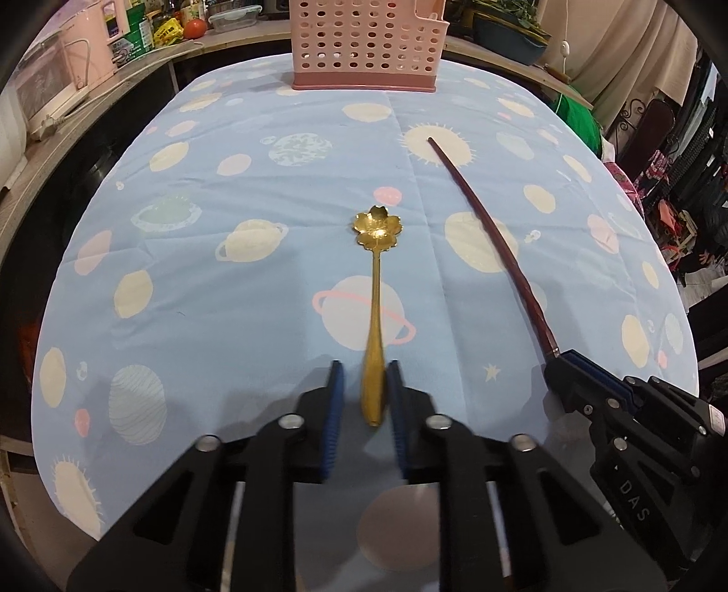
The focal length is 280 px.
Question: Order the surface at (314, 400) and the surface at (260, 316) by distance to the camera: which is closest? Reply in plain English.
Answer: Should be the surface at (314, 400).

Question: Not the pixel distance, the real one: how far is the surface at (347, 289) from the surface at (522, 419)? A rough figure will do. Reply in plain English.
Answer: I'd say 12 cm.

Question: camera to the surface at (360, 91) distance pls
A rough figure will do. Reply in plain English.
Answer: The depth is 27 cm.

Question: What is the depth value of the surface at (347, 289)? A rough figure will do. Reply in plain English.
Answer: Its depth is about 15 cm.

